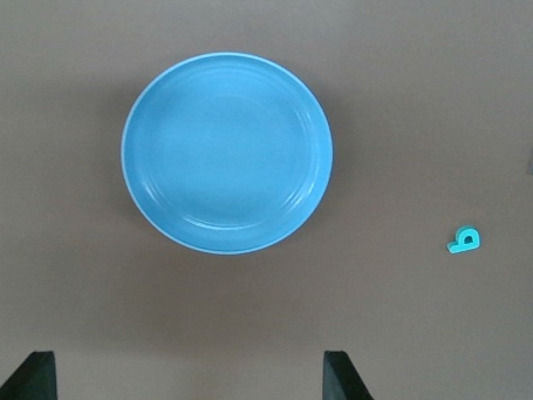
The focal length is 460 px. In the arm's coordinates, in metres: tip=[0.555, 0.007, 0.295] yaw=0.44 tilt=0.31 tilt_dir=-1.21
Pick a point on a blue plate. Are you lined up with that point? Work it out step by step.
Blue plate: pixel (227, 143)
Going straight down, the gripper lands at: (214, 136)
Error right in the picture ≈ 0.013 m
Error up in the picture ≈ -0.007 m
Picture right, in the arm's axes = (cos(yaw), sin(yaw)) = (cos(0.44), sin(0.44)) = (0.905, 0.426)
Picture up, in the arm's axes = (-sin(yaw), cos(yaw)) = (-0.426, 0.905)
Move = error right · picture right + error up · picture up = 0.013 · (0.905, 0.426) + (-0.007) · (-0.426, 0.905) = (0.015, -0.001) m
Target = tip + move = (0.555, 0.007) + (0.015, -0.001) = (0.570, 0.006) m
Distance to move = √(0.015² + (-0.001)²) = 0.015 m
Lined up (within 0.02 m)? 0.015 < 0.02, so yes
